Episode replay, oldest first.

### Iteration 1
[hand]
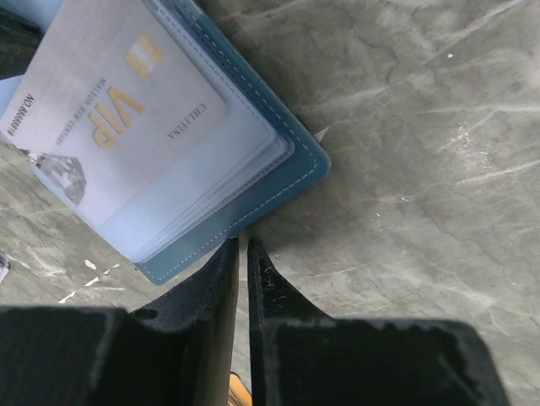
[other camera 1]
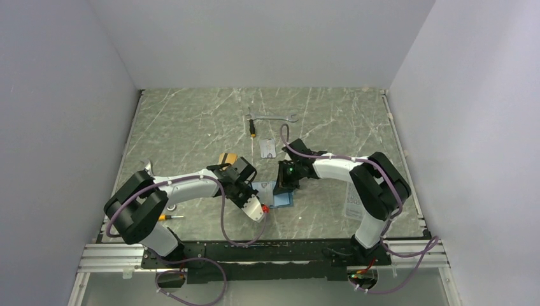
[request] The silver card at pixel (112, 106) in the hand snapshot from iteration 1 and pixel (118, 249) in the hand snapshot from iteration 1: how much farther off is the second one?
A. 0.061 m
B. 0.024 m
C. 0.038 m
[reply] C

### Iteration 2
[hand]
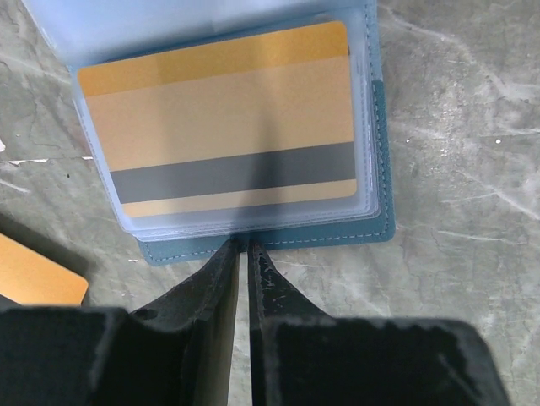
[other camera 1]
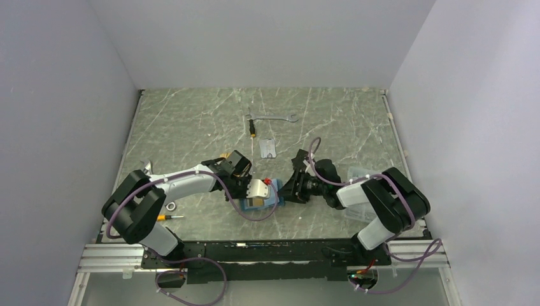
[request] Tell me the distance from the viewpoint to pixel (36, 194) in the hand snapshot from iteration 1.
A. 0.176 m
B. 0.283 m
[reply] A
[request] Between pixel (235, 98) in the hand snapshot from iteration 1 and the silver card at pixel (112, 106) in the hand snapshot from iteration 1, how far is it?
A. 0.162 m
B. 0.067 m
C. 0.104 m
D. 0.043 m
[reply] D
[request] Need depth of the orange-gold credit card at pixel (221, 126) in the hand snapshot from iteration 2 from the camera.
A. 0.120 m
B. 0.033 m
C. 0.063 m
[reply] A
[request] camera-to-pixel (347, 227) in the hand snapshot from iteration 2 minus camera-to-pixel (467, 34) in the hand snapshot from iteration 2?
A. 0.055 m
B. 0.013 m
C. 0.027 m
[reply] C
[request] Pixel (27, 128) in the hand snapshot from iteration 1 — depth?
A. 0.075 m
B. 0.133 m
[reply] B
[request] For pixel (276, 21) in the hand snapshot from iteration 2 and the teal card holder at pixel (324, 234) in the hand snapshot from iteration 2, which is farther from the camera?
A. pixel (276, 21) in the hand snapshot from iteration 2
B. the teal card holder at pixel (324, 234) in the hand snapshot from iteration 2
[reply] B
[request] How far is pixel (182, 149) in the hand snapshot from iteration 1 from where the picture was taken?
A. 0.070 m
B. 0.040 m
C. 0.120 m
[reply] C
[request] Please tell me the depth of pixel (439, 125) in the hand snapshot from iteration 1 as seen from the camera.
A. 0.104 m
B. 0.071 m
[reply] A
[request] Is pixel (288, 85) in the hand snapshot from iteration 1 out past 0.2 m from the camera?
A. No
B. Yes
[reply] A
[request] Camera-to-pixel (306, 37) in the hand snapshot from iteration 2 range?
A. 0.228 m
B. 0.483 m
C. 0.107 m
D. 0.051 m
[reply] C
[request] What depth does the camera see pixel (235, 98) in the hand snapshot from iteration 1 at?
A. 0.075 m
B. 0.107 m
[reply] B
